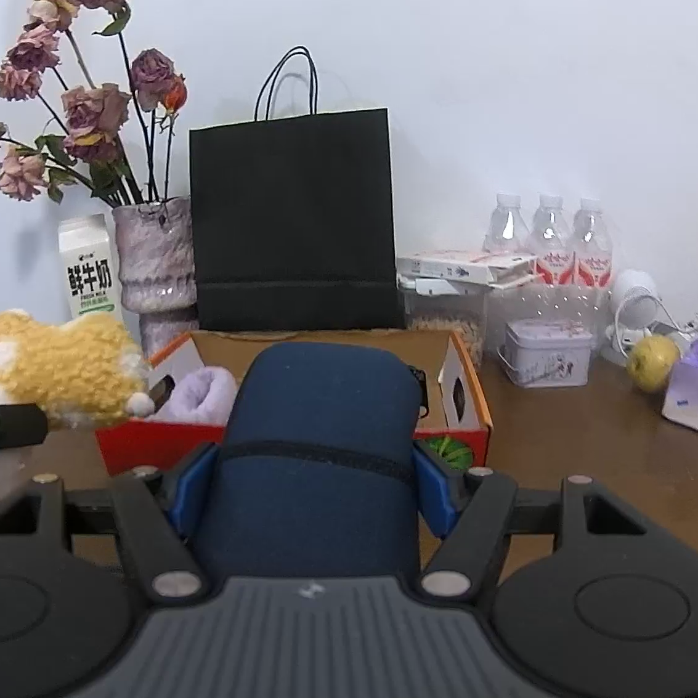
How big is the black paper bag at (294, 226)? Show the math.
Real span ≈ 25.9 cm
Edge pixels: (287, 117), (301, 330)
Span in the image = √((301 - 287)² + (330 - 117)²) = 213 px
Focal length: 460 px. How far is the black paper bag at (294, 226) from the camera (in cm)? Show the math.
Distance from the camera = focal length × real span / span in the image = 460 × 25.9 / 213 = 55.9 cm
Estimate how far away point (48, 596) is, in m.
0.047
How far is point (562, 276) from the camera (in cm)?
53.8
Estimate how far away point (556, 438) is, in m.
0.399
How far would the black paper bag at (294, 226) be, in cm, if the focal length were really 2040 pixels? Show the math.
Distance from the camera = focal length × real span / span in the image = 2040 × 25.9 / 213 = 248.1 cm
